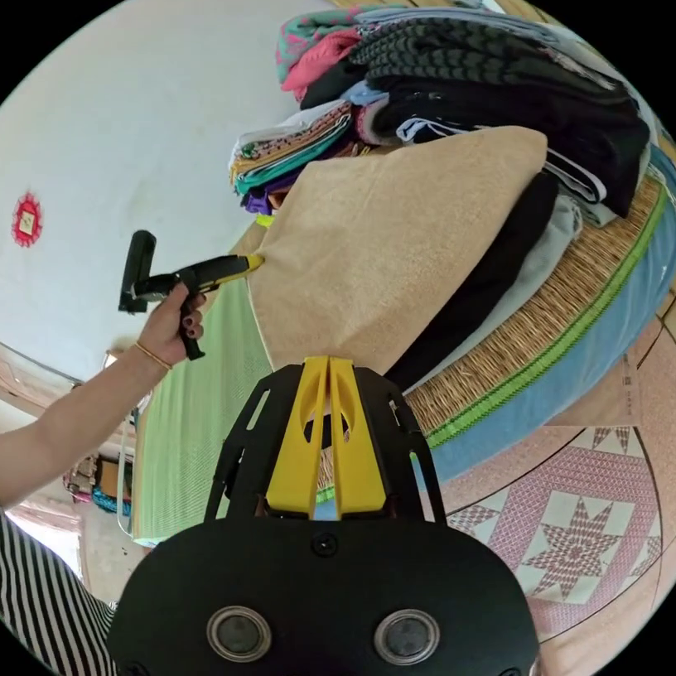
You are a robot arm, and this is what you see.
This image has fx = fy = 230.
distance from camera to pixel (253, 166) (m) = 0.54
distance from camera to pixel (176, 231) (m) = 0.93
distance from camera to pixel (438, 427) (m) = 0.20
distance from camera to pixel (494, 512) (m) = 0.51
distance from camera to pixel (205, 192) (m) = 0.88
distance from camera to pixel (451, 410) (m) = 0.20
